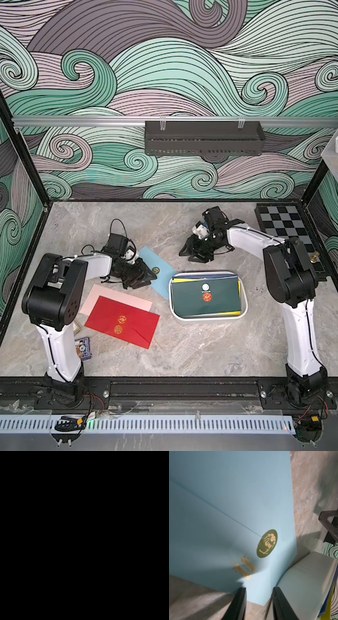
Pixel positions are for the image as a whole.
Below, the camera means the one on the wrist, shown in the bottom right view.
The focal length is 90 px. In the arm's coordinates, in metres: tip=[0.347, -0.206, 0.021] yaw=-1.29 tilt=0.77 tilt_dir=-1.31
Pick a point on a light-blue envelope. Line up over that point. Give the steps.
Light-blue envelope: pixel (199, 509)
Spot straight below the gripper: (251, 582)
Gap right in the image ≈ -0.030 m
Gap up in the image ≈ 0.079 m
Image right, in the arm's axes = (cos(yaw), sin(yaw)) = (cos(-1.29), sin(-1.29)) = (0.277, -0.961)
Image up, in the arm's axes = (-sin(yaw), cos(yaw)) = (0.961, 0.277)
Move = gap right · image right + gap up · image up = -0.030 · (0.277, -0.961) + 0.079 · (0.961, 0.277) = (0.068, 0.051) m
New position = tip + move = (0.347, -0.206) + (0.068, 0.051) = (0.415, -0.155) m
Length of the move = √(0.068² + 0.051²) = 0.085 m
Lined up to begin with (within 0.02 m)? 0.085 ≥ 0.02, so no
